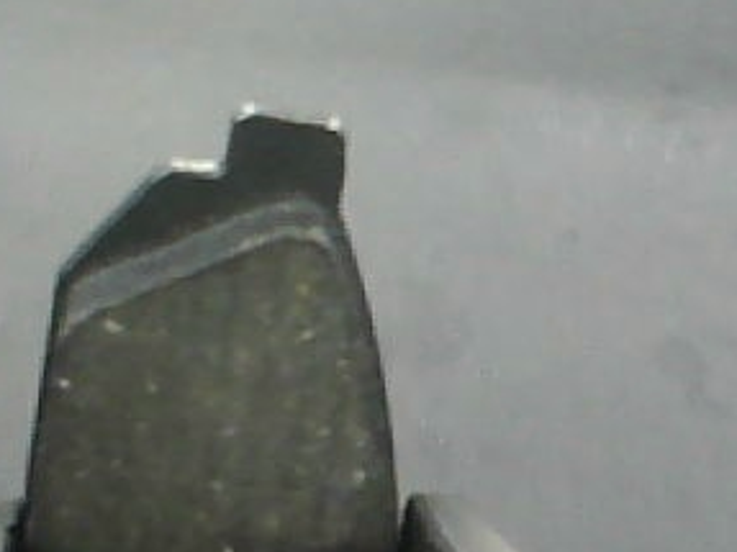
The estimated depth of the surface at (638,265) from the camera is 0.541 m.
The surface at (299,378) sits 0.119 m from the camera.
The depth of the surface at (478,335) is 0.496 m.
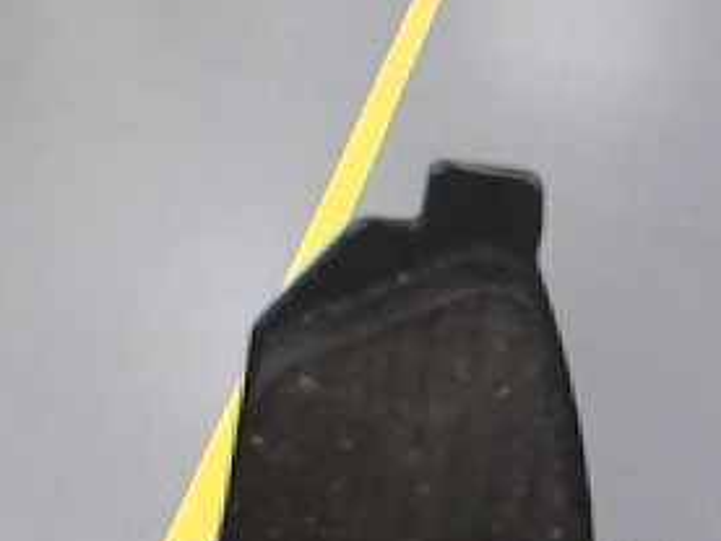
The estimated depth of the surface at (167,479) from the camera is 1.510 m.
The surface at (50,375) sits 1.666 m from the camera.
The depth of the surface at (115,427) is 1.584 m.
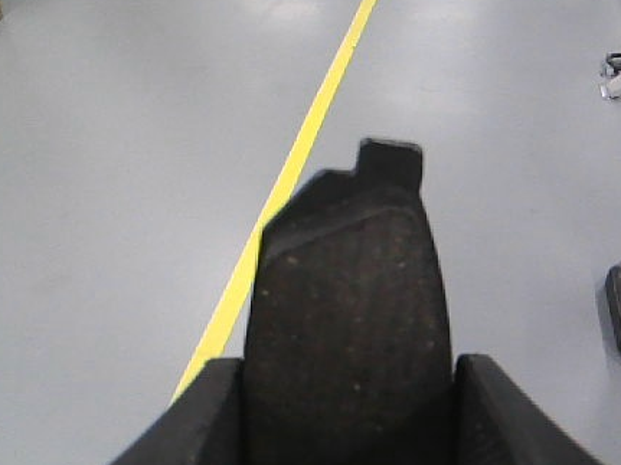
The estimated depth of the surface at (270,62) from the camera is 2.513 m.
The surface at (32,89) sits 2.378 m from the camera.
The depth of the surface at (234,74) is 2.438 m.
